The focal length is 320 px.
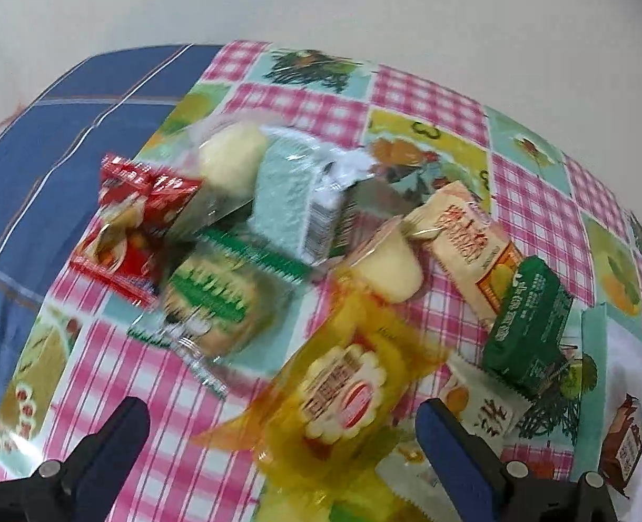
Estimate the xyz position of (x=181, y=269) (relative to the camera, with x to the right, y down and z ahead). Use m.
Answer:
(-0.073, 0.003, 0.160)

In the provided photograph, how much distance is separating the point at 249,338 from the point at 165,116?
23.2 cm

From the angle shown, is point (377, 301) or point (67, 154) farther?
point (67, 154)

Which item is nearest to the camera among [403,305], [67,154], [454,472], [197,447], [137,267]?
[454,472]

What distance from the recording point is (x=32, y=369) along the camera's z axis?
133mm

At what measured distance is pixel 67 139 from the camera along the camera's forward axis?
0.791 ft

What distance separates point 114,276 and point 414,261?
169 millimetres

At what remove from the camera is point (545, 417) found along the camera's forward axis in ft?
0.539

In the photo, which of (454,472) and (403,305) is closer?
(454,472)

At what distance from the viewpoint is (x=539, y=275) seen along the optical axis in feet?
0.521

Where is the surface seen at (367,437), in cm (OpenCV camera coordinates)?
(2.2, 7.4, 12.2)

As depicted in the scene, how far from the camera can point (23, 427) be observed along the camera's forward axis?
113 mm

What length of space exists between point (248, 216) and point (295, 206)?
0.048 metres

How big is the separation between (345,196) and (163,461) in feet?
0.530

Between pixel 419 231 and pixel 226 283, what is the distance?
11.5 cm

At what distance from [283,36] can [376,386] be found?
38.0 cm

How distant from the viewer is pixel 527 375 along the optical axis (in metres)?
0.150

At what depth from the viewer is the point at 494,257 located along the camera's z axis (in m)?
0.183

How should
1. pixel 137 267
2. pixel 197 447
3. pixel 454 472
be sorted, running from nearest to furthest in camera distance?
pixel 454 472 < pixel 197 447 < pixel 137 267

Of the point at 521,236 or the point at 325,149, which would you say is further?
the point at 521,236

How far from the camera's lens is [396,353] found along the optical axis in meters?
0.137

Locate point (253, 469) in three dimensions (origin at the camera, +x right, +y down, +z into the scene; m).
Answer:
(-0.031, 0.101, 0.132)

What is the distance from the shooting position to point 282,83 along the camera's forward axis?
28.0 cm
